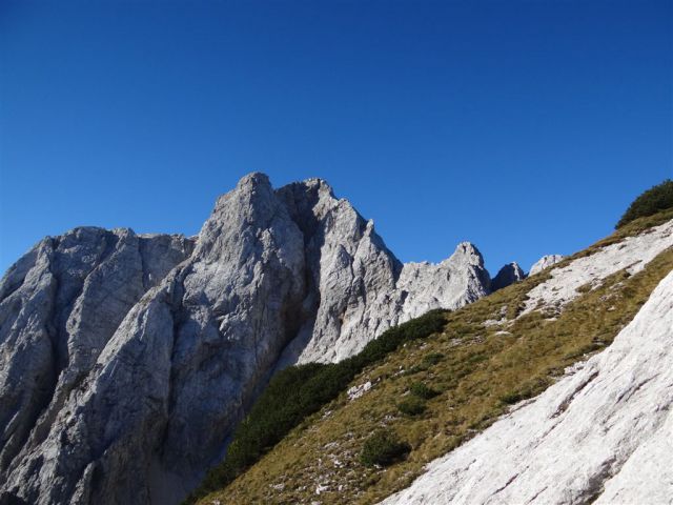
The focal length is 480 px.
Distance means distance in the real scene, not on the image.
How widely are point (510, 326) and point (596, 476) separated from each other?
54.5ft

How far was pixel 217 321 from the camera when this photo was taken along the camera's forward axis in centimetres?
7781

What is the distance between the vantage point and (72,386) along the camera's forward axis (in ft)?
232

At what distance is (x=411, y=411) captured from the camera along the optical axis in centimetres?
1892

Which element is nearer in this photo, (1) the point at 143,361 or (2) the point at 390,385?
(2) the point at 390,385

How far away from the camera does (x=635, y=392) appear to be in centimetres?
930

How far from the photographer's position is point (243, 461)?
23688mm

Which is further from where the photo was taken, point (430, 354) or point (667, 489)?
point (430, 354)

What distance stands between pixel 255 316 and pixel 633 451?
73.4 metres

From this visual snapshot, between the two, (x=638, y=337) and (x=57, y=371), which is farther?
(x=57, y=371)

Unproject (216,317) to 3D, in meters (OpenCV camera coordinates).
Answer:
(-19.54, 10.50, 78.25)

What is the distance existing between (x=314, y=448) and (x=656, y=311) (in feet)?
46.0

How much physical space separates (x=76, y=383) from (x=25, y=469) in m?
13.3

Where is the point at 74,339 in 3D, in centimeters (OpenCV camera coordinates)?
(-4261, 1409, 7831)

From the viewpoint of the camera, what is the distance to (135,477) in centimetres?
6159

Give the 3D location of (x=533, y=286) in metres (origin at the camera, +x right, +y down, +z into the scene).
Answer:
(12.06, 2.09, 29.50)

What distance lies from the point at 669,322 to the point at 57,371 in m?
86.6

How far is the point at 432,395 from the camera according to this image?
1981cm

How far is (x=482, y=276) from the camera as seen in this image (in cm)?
7481

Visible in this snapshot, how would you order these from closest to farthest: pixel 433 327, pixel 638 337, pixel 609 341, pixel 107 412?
1. pixel 638 337
2. pixel 609 341
3. pixel 433 327
4. pixel 107 412

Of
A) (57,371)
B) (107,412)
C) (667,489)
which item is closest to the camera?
(667,489)

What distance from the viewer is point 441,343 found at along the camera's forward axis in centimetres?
2631

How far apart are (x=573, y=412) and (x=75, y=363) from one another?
265ft
